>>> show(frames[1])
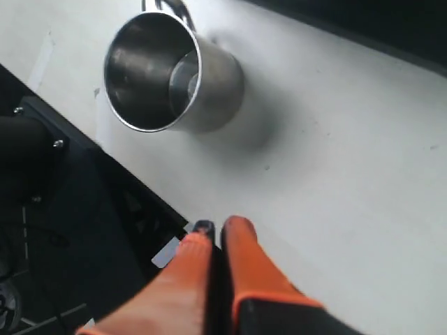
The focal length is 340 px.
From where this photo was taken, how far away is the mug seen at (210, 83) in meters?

approx. 0.237 m

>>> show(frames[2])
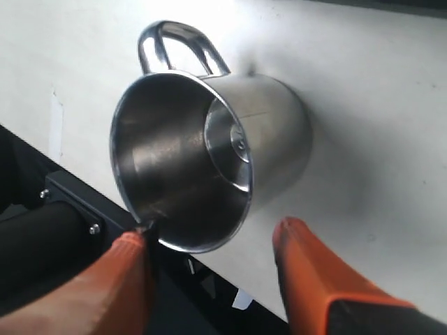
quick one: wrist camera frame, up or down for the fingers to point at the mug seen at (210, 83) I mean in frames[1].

up

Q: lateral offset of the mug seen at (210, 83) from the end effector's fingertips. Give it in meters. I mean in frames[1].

left by 0.007 m

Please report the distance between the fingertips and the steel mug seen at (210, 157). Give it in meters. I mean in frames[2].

approx. 0.128 m

